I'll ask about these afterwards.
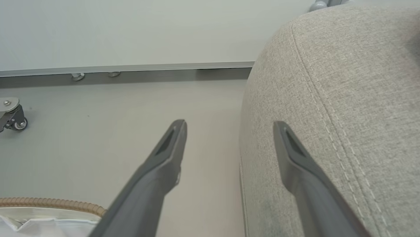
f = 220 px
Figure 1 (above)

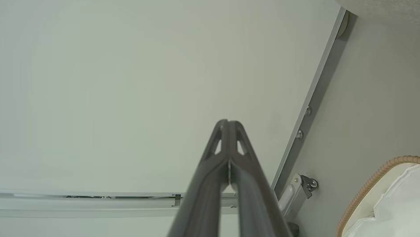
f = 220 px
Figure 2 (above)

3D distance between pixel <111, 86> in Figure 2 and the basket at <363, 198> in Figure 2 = 688 mm
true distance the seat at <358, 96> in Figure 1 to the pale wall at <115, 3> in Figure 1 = 507 mm
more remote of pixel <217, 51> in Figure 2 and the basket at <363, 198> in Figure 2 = pixel <217, 51> in Figure 2
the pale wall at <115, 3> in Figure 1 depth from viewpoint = 467 mm
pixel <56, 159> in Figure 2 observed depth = 775 mm
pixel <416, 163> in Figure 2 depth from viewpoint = 311 mm
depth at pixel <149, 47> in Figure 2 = 601 mm
